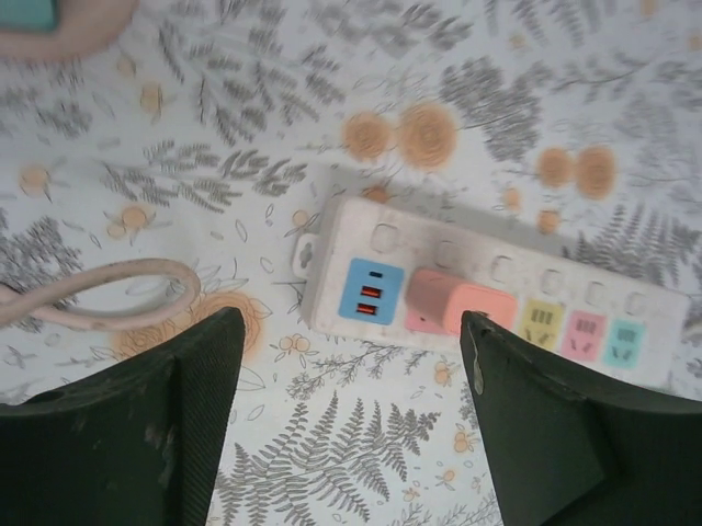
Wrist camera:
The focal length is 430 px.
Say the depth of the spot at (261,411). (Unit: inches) 10.4 inches
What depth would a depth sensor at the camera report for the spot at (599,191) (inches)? 13.0 inches
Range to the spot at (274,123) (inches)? 9.6 inches
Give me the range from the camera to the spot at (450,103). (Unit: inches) 10.9 inches
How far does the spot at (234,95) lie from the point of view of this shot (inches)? 9.2 inches
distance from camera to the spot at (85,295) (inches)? 8.8 inches
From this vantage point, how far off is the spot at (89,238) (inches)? 8.7 inches
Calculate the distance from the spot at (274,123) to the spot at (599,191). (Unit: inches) 9.9 inches
